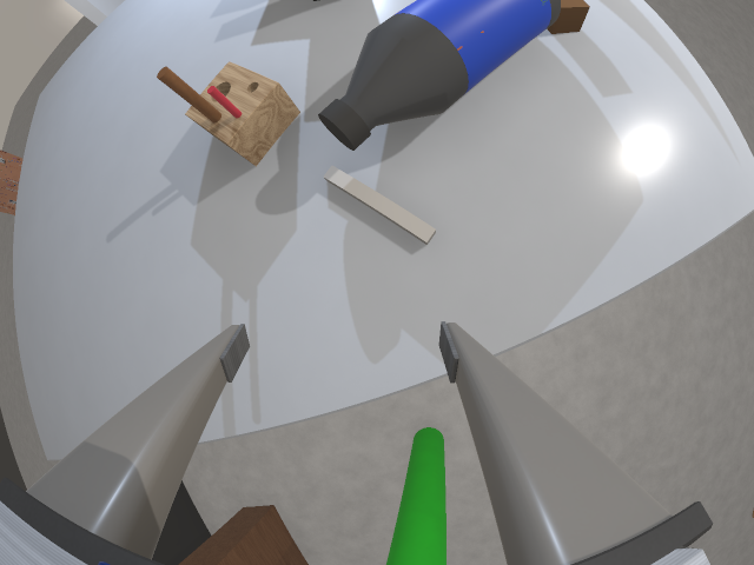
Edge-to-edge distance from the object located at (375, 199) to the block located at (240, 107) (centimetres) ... 6 cm
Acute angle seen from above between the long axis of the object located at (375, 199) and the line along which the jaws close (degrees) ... 37 degrees
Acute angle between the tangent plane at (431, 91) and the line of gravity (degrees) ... 19 degrees
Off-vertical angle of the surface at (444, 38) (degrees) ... 60 degrees
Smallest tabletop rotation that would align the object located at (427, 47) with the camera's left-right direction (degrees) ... 44 degrees
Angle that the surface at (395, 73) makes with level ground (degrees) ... 39 degrees
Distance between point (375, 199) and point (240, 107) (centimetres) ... 11 cm
